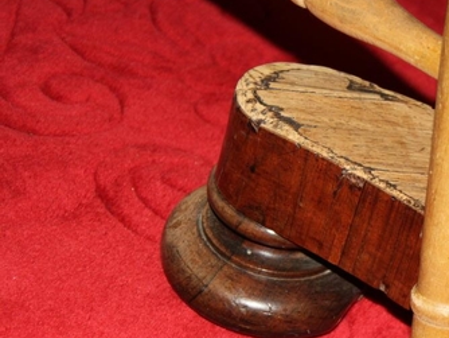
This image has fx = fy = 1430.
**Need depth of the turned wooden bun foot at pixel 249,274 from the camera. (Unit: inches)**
Maybe 30.5 inches.

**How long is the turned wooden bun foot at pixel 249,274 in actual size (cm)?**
About 10.6 centimetres.

